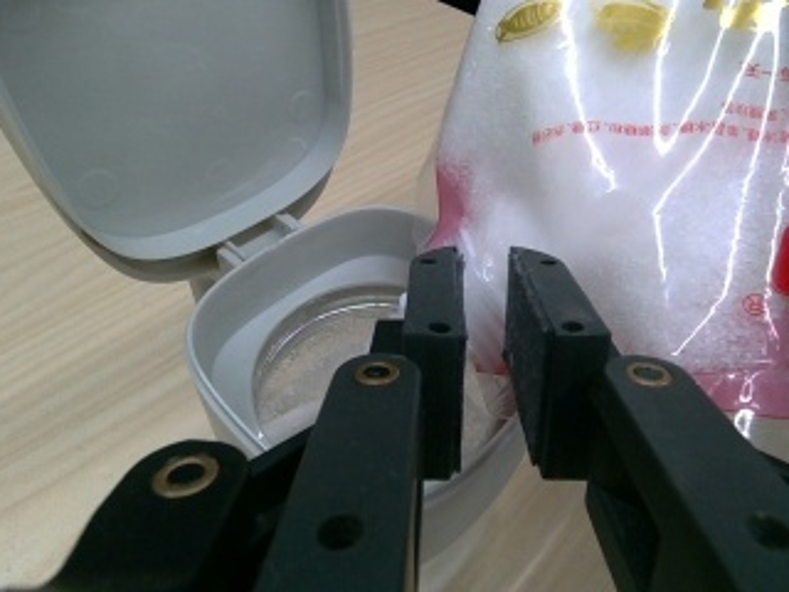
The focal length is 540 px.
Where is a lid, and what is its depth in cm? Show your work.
Pixel: (161, 124)
Opposite edges: (16, 149), (341, 149)
Apparent size = 341 - 16 = 325 px
Real size ≈ 7.3 cm
Depth = focal length * real size / apparent size = 540 * 7.3 / 325 = 12.1 cm
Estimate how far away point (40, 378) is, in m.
0.216
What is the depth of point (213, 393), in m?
0.093
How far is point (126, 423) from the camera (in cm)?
20.8
